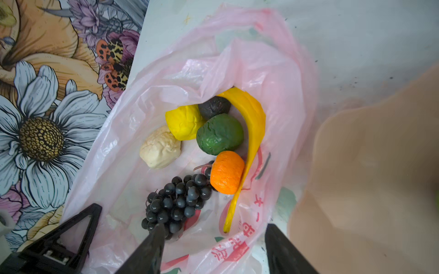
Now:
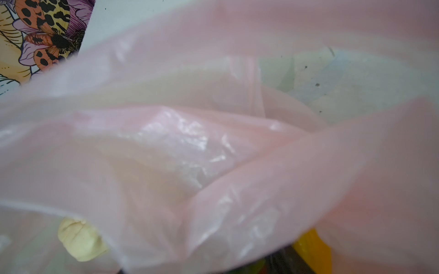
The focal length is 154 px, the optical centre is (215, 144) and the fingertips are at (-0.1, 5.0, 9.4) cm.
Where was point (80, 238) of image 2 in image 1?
[152, 150]
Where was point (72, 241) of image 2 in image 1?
[146, 154]
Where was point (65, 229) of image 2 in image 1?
[143, 148]
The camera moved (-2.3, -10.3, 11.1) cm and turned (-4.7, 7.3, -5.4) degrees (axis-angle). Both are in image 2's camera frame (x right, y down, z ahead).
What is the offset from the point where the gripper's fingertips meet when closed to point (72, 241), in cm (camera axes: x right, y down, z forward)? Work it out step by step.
Same point in image 1: (146, 154)
Lens distortion: small
Without the rotation = (146, 154) rotated by (4.7, -7.3, 5.4) degrees = (121, 134)
Shift in y = 134 - 241 = -107 px
Pixels from centre = 134 - 144 = -10 px
Depth = (focal length * move down - pixels from centre * move ahead) / shift = (154 * (-10.3) - (-10) * 11.1) / (-107) = (-1586.2 - (-111)) / (-107) = -1475.2 / (-107) = 13.8 cm
Right of the camera ~ -12.9 cm
Down from the camera ~ 8.1 cm
From the fingertips = (right, down, depth) - fingertips = (-12.9, 8.1, 13.8) - (-0.1, 5.0, 9.4) = (-12.8, 3.1, 4.4) cm
Would closing now pinch that exact spot? no
